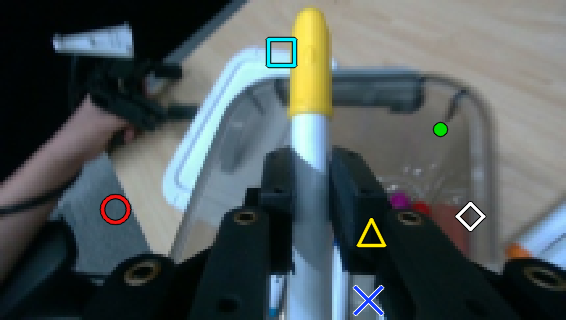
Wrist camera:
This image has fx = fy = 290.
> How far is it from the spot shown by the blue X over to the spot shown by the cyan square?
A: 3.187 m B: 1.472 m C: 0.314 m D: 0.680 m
C
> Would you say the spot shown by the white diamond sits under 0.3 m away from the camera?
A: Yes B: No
A
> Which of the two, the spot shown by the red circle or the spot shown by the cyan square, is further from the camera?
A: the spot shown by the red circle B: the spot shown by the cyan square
A
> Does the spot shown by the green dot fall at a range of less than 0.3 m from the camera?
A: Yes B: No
A
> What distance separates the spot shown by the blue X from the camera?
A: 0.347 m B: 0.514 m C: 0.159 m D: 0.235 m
D
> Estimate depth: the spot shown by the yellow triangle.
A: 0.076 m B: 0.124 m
A
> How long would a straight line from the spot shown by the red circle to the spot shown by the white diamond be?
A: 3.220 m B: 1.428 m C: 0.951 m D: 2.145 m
B
